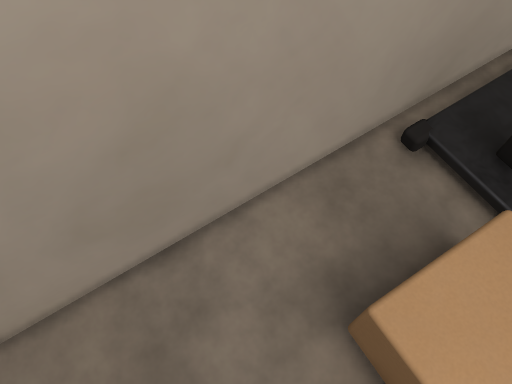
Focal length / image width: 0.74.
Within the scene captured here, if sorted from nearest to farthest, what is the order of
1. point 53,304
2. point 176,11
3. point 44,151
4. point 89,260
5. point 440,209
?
point 176,11 → point 44,151 → point 89,260 → point 53,304 → point 440,209

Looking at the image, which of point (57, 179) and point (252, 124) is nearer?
point (57, 179)

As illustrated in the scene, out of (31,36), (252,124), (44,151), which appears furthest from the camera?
(252,124)

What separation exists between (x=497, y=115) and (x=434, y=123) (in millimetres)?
175

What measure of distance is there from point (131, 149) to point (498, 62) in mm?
1188

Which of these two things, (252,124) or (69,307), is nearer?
(252,124)

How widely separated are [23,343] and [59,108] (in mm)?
649

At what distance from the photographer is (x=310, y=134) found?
0.928m

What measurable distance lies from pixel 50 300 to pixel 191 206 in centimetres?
37.0

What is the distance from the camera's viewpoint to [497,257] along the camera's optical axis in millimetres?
702

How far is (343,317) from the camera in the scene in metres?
0.873

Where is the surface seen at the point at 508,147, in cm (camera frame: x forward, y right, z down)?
(93.9, 61.5, -10.8)

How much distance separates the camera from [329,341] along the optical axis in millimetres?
851

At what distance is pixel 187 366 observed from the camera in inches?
32.95

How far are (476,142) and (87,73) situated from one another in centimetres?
95.1

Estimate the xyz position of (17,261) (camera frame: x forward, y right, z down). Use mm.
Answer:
(682, -422, 123)

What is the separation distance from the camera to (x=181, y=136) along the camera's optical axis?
668 millimetres

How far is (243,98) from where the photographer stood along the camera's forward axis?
0.682 meters

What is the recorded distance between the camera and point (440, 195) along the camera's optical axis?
39.70 inches

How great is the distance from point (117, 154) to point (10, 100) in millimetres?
185

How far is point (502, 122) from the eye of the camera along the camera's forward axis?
103.7 centimetres

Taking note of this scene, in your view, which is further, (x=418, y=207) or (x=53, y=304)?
(x=418, y=207)

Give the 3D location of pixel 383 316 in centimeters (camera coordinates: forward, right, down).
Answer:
(66.1, 21.9, 21.4)
